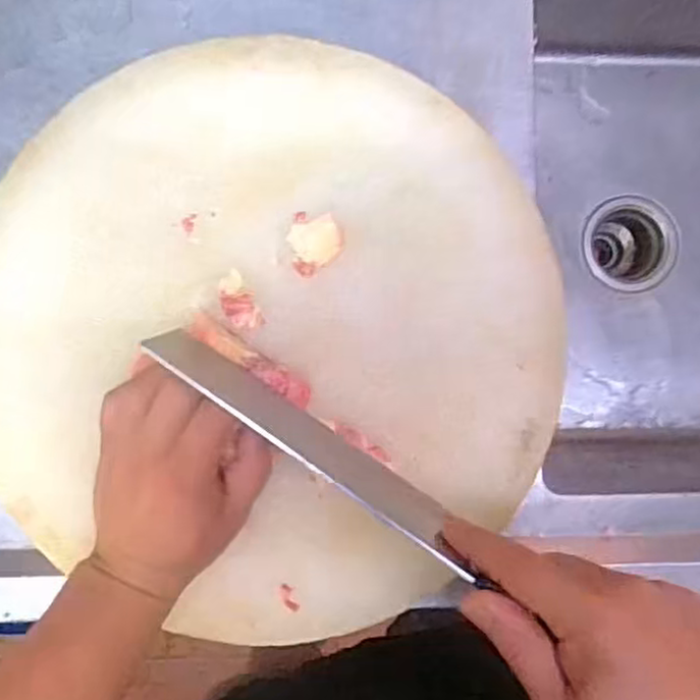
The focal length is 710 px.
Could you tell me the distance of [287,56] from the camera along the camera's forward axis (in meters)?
0.46

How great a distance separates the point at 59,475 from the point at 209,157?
22.9cm

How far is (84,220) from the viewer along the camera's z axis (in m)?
0.45

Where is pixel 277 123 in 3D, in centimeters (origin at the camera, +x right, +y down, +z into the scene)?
(-4.8, -15.0, 46.3)

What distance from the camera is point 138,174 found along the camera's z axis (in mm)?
453

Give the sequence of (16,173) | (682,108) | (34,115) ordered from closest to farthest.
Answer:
1. (16,173)
2. (34,115)
3. (682,108)

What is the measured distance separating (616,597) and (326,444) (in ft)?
0.60

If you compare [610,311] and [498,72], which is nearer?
[498,72]

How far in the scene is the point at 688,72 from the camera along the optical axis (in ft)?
2.73

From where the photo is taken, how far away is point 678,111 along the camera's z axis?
839 millimetres

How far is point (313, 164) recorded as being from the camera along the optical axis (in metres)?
0.47

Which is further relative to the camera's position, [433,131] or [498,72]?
[498,72]

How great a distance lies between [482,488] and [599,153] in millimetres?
543

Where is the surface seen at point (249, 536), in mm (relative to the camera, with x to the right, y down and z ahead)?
(-65, 119, 458)

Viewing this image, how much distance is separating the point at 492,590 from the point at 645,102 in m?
0.70

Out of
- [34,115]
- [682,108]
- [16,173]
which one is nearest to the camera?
[16,173]

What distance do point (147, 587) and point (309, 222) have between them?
24.4cm

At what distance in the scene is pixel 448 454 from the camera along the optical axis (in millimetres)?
473

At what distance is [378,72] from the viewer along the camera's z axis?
0.47m

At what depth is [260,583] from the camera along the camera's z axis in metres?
0.45

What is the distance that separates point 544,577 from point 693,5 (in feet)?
2.18

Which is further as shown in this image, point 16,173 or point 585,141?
point 585,141

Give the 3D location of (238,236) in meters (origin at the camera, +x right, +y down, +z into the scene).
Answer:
(-0.074, -0.075, 0.465)
